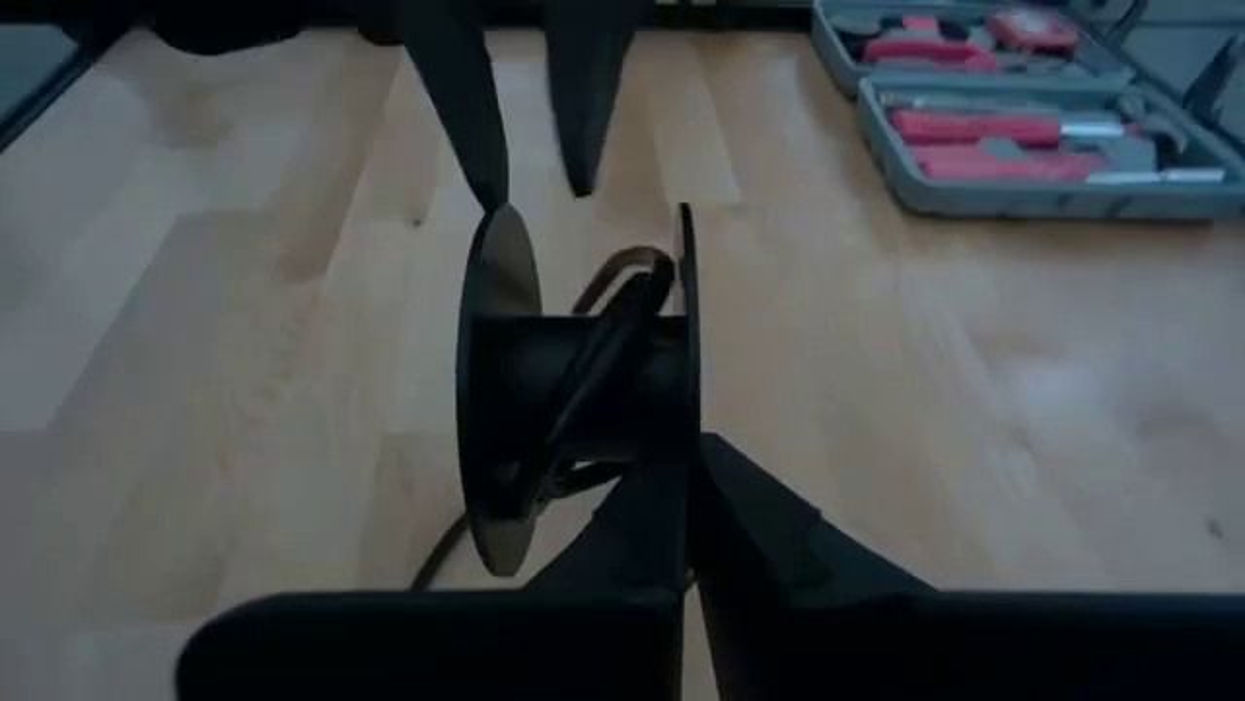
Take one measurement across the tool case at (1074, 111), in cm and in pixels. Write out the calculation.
Real size ~ 22.1 cm
Endpoints: (857, 108), (1205, 114)
Size in the image = sqrt((1205 - 857)**2 + (114 - 108)**2) = 348 px
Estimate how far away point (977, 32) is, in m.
0.48
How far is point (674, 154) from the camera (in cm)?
38.0
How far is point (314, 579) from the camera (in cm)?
20.6
